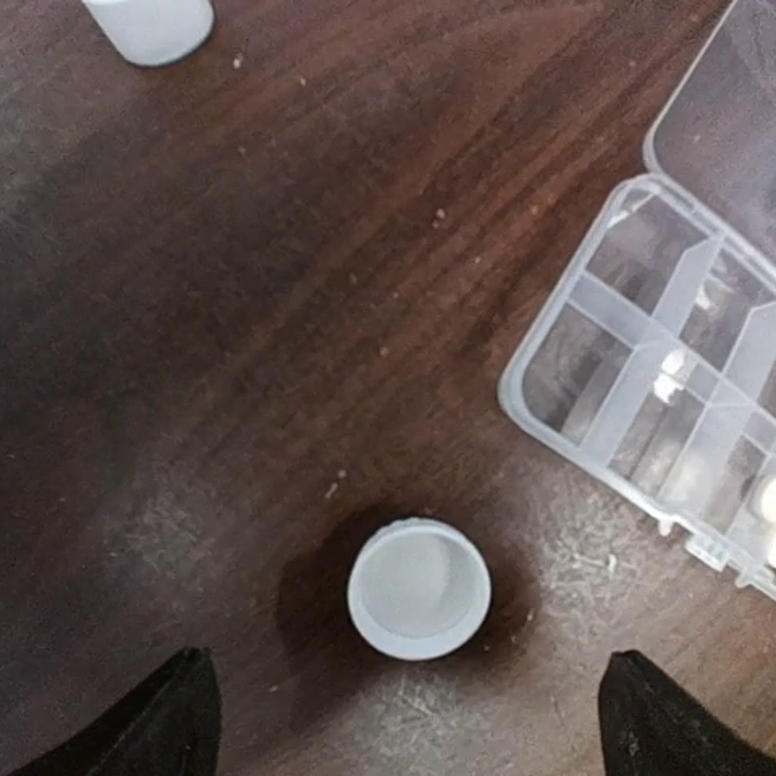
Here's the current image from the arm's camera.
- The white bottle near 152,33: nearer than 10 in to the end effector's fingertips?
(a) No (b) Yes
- (b) Yes
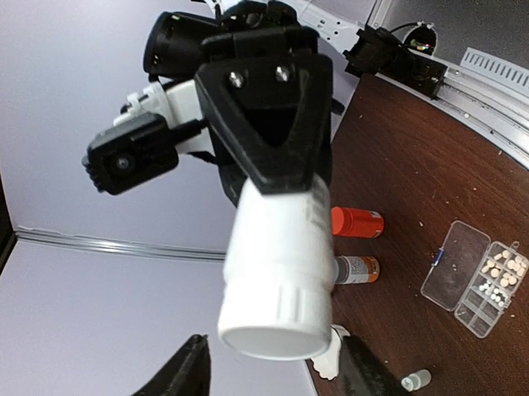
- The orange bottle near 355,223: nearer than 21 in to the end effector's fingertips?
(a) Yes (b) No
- (a) Yes
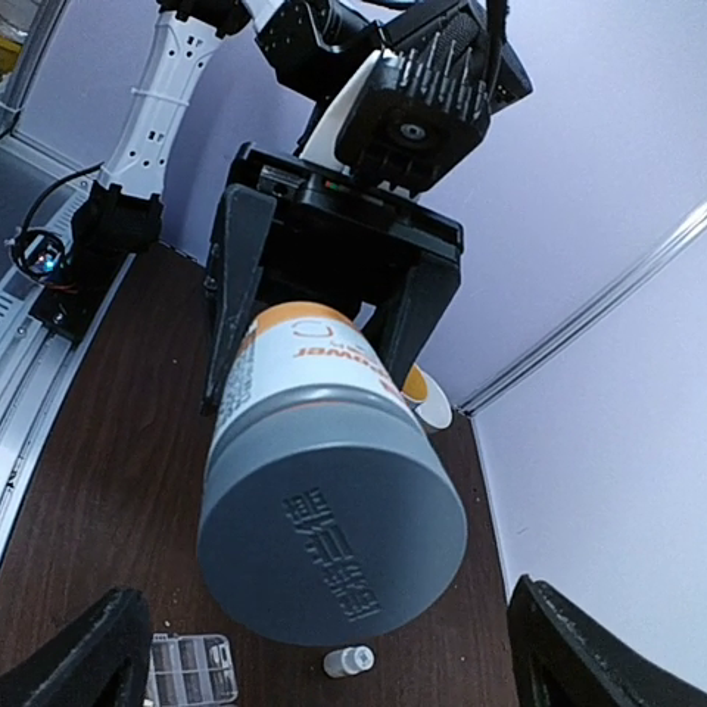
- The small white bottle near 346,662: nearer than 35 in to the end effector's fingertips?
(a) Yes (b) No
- (a) Yes
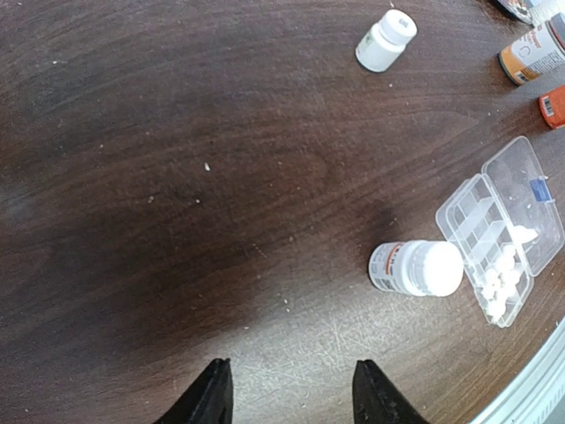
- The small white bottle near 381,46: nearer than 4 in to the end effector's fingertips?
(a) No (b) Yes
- (a) No
